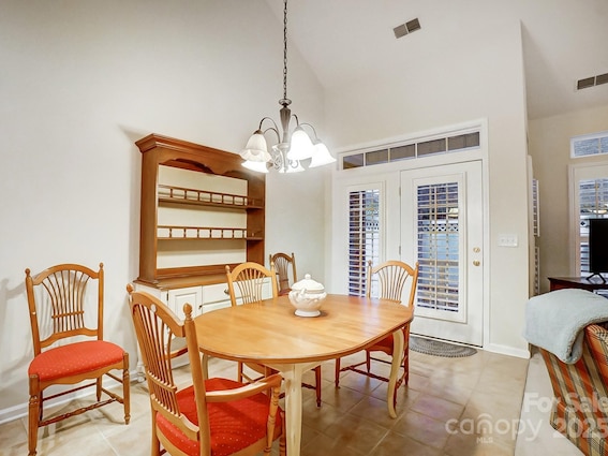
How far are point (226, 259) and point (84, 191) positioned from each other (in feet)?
4.93

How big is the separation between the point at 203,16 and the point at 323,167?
2.36 meters

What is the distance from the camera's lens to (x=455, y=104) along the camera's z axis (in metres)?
3.62

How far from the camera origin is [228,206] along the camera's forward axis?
10.8 ft

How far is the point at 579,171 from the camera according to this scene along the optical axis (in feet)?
14.5

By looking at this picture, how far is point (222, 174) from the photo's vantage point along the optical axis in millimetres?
3121

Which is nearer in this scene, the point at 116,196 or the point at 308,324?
the point at 308,324

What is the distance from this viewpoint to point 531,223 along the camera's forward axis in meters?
3.71

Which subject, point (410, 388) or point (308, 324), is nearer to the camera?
point (308, 324)

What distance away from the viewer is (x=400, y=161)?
3.96 meters

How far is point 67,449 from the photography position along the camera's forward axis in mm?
1688

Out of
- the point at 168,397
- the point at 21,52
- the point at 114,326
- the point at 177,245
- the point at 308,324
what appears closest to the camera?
the point at 168,397

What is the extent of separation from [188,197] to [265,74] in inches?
78.5

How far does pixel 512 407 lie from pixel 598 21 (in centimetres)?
366

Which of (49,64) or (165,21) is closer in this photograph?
(49,64)

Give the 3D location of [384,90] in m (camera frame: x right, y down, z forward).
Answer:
(1.05, -1.80, 4.15)

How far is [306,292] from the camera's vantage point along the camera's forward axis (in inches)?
69.8

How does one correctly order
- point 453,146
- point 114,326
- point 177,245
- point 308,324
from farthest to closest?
point 453,146
point 177,245
point 114,326
point 308,324

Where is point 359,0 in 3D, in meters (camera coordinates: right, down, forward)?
(0.62, -2.57, 3.56)

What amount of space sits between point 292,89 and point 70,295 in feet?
11.4

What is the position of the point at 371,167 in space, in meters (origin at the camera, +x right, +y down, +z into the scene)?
(0.89, -0.80, 4.21)

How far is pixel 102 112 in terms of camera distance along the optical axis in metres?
2.41

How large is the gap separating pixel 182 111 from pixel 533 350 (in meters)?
4.28
